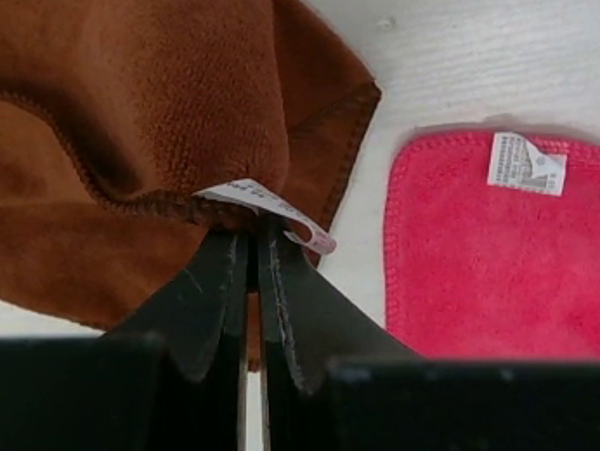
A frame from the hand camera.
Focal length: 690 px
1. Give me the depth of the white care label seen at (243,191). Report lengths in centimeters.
The camera is 14.1 centimeters from the white care label seen at (243,191).
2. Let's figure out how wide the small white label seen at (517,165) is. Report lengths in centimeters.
Around 2.4 centimeters, I'd say.
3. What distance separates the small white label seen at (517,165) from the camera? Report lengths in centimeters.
It's roughly 23.6 centimeters from the lens.
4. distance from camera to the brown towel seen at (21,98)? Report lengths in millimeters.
Depth: 236 millimeters.
